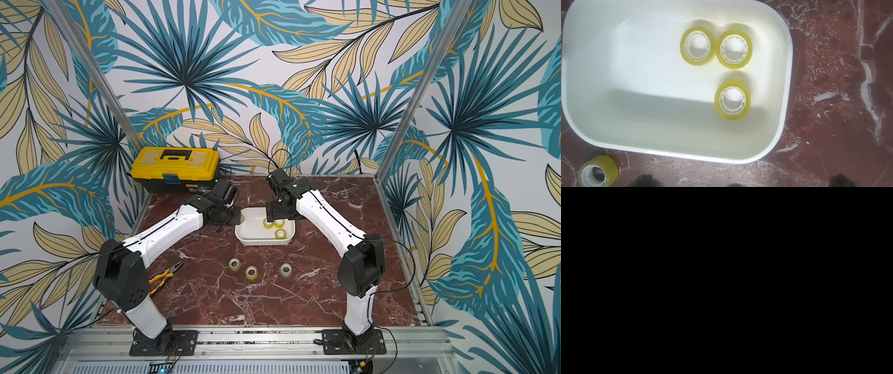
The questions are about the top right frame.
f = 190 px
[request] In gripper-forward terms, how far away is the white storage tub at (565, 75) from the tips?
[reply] 11.7 cm
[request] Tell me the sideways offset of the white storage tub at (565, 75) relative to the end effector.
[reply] Left 19.1 cm
